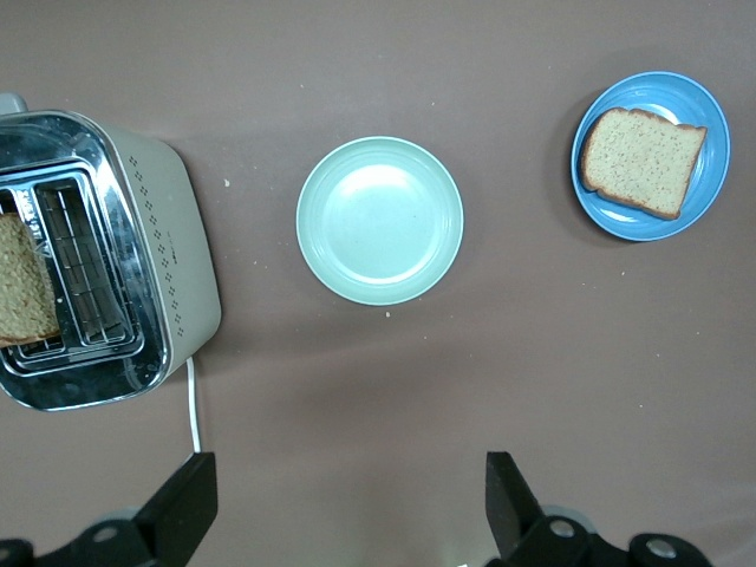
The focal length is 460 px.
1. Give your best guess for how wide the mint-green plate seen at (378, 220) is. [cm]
The mint-green plate seen at (378, 220): about 20.0 cm.
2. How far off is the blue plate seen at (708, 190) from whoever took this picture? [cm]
Depth: 56.8 cm.
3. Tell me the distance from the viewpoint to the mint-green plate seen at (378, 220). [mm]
Roughly 563 mm.
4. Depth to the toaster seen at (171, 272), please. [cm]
I'd say 42.7 cm.
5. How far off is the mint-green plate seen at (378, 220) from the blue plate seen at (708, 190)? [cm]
About 41.5 cm apart.
